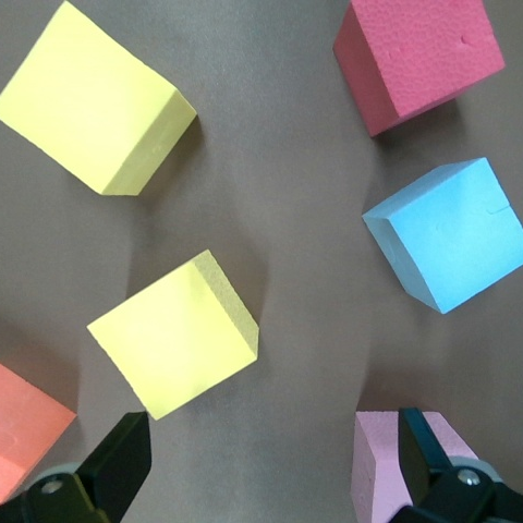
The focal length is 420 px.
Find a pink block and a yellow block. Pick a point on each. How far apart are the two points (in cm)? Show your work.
Pink block: pixel (410, 55), depth ≈ 20.3 cm
Yellow block: pixel (80, 98), depth ≈ 19.2 cm
Gap in the image plane ≈ 15.7 cm
Depth gap = 20.3 − 19.2 = 1.1 cm
Straight-line distance = √(gap in the image plane² + depth gap²) = √(15.7² + 1.1²) = 15.7 cm
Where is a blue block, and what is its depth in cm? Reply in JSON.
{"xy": [450, 236], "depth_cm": 21.7}
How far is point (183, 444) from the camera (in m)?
0.279
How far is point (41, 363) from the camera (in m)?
0.266
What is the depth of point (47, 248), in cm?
25.6
